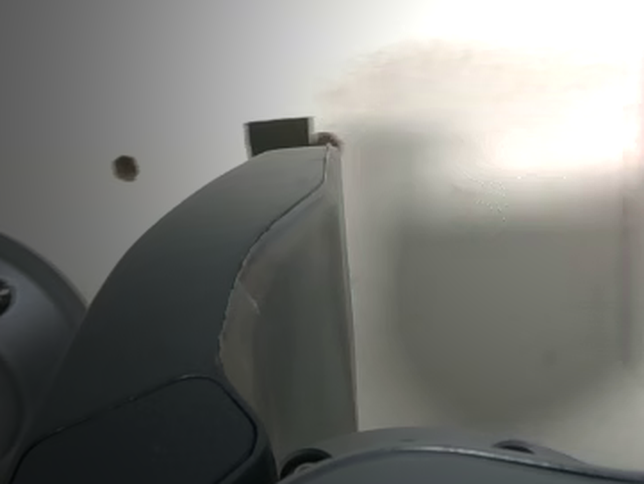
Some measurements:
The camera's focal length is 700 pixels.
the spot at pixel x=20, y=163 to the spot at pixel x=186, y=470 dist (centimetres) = 18
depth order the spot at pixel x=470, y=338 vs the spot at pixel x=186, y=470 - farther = spot at pixel x=470, y=338
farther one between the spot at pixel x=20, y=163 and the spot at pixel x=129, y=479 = spot at pixel x=20, y=163
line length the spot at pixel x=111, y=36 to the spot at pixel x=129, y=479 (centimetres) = 17
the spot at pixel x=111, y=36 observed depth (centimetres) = 20
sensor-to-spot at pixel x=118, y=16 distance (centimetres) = 20
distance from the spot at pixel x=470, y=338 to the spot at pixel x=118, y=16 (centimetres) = 15
